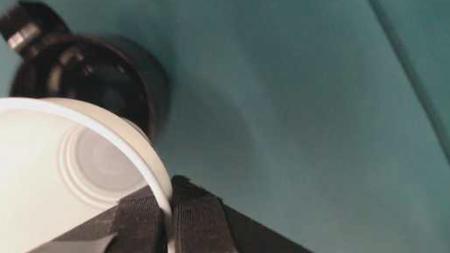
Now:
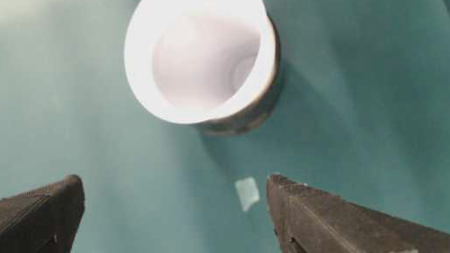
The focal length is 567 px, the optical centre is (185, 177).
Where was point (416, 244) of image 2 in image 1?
on the gripper
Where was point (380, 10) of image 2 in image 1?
[290, 1]
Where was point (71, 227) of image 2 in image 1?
on the gripper
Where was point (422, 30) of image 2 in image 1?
[338, 19]
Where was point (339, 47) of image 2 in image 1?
[251, 51]
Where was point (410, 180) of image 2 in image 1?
[344, 181]
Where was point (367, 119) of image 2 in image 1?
[293, 126]
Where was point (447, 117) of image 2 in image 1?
[375, 111]
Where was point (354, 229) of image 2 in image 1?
on the gripper
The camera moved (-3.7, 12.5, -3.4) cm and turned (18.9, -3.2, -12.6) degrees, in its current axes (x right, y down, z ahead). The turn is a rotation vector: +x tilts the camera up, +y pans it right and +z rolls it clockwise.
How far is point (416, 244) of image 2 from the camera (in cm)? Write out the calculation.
Match in image 1: it moves with the camera, so can't triangulate
Estimated depth ≈ 9.2 cm
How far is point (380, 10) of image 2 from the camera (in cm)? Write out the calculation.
Match in image 1: (290, 1)
Lens distortion: small
Corrected for the turn = (290, 1) rotated by (-18.9, 3.2, 12.6) degrees = (333, 221)
Disparity in y = 221 − 10 = 211 px
Pixels from centre = 221 − 177 = 44 px
Depth = (focal length × move down − pixels from centre × move ahead) / disparity = (567 × 12.5 − 44 × (-3.4)) / 211 = (7087.5 − (-149.6)) / 211 = 7237.1 / 211 = 34.3 cm
